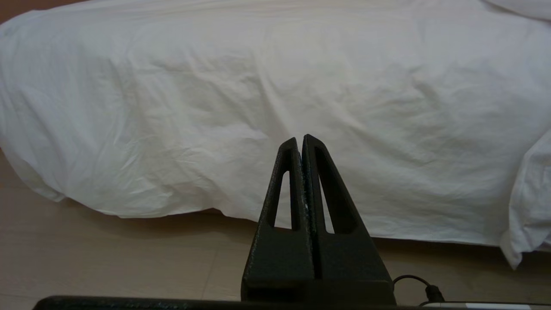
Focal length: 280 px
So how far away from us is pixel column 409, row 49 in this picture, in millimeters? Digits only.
534
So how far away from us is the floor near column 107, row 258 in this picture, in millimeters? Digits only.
840
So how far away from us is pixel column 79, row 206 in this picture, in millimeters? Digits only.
1011
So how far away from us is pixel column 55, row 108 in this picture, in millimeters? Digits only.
623
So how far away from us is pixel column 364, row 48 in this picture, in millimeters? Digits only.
547
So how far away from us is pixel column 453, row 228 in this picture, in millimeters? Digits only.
614
